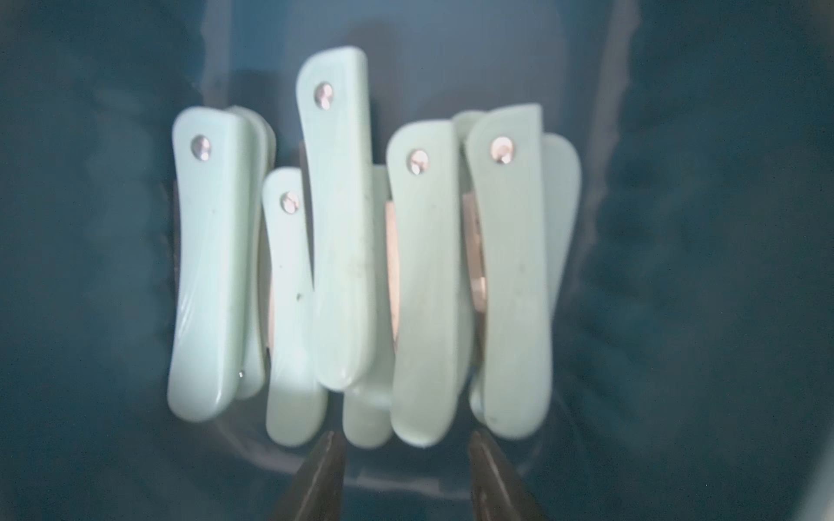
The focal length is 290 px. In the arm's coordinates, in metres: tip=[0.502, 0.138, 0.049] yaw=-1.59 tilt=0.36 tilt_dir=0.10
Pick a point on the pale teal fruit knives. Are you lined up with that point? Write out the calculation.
Pale teal fruit knives: pixel (344, 226)
Going straight down, the gripper lands at: (407, 439)
Gap right in the image ~ -0.019 m
Gap up in the image ~ 0.064 m
Image right, in the arm's axes = (cos(yaw), sin(yaw)) = (cos(-1.59), sin(-1.59)) = (-0.019, -1.000)
Image up, in the arm's axes = (-sin(yaw), cos(yaw)) = (1.000, -0.019)
Move = gap right * image right + gap up * image up = -0.019 * (-0.019, -1.000) + 0.064 * (1.000, -0.019) = (0.064, 0.018) m
Goal = tip + move = (0.502, 0.138) + (0.064, 0.018) = (0.566, 0.156) m
Length of the move = sqrt(0.064**2 + 0.018**2) = 0.066 m
Lined up (within 0.02 m)? 0.066 >= 0.02, so no
